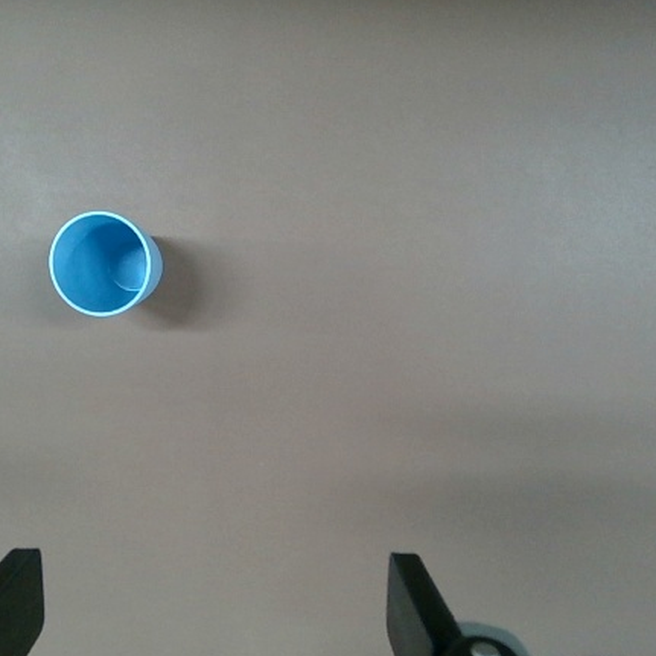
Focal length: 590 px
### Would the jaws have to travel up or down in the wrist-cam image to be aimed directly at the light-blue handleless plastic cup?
For the fingers to point right at the light-blue handleless plastic cup, the wrist-cam view says move up.

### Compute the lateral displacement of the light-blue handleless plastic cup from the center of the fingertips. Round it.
Laterally, the light-blue handleless plastic cup lies away from the gripper tips by 13 centimeters to the left.

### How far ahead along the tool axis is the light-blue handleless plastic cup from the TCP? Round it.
To be level with the light-blue handleless plastic cup, the gripper must still advance 39 centimeters.

